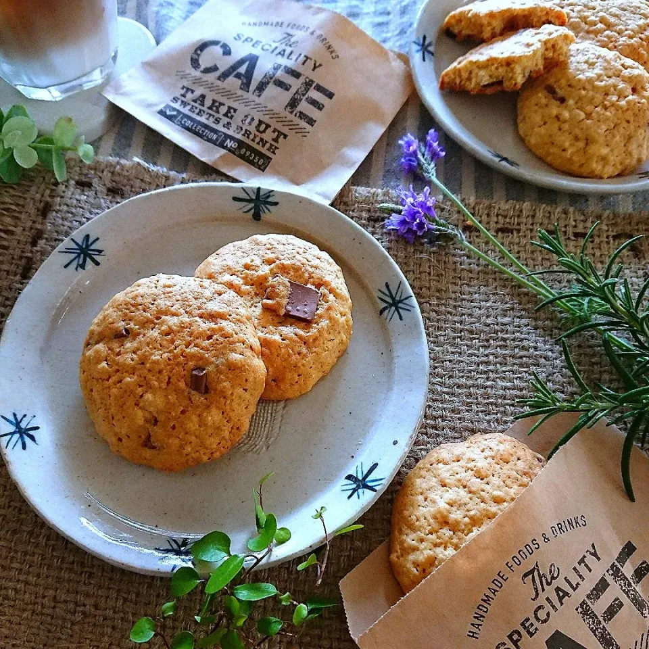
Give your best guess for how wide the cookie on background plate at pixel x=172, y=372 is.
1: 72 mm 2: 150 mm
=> 1
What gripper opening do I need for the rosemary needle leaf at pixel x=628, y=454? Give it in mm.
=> 3 mm
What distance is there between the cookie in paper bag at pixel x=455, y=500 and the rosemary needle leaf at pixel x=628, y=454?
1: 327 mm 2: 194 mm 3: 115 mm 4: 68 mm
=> 4
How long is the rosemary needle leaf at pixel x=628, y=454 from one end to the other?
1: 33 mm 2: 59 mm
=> 1
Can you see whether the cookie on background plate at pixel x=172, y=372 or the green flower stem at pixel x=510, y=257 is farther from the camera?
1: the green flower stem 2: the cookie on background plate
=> 1
